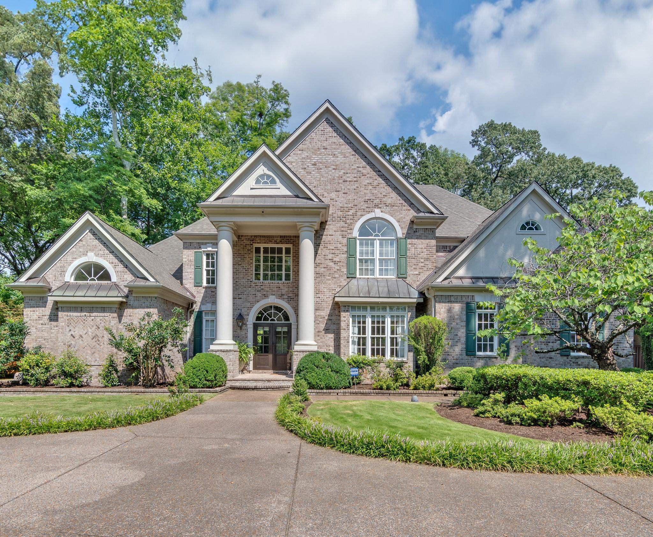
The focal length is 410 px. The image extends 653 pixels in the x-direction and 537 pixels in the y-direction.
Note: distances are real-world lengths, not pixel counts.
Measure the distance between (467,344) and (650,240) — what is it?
24.0 ft

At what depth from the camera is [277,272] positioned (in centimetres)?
1762

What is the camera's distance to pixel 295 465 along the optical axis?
6199mm

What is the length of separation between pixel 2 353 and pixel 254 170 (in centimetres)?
1130

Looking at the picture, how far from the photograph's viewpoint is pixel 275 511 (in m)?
4.62

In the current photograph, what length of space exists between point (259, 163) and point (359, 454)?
12104 millimetres

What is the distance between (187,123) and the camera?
27.1 metres

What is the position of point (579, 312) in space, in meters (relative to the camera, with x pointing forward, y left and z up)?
(9.34, -5.82, -1.02)

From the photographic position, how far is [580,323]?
1009cm

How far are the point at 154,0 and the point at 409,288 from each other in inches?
990

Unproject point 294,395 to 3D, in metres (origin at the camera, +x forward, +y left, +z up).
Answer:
(11.28, 0.88, -3.51)

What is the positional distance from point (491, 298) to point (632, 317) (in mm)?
6456

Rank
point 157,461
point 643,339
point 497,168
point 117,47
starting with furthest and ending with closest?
point 497,168 > point 117,47 > point 643,339 > point 157,461

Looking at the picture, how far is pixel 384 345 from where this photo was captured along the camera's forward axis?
15.7m

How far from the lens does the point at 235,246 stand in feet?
57.1

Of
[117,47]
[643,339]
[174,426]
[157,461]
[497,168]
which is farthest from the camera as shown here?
[497,168]

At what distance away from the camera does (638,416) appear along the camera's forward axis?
7520 mm

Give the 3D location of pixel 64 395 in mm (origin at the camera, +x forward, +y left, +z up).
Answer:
(12797, 8260, -3987)

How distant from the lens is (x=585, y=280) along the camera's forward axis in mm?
8234

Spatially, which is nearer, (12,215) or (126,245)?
(126,245)

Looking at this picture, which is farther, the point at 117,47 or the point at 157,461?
the point at 117,47

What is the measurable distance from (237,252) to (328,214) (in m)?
4.30

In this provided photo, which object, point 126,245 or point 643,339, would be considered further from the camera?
point 126,245
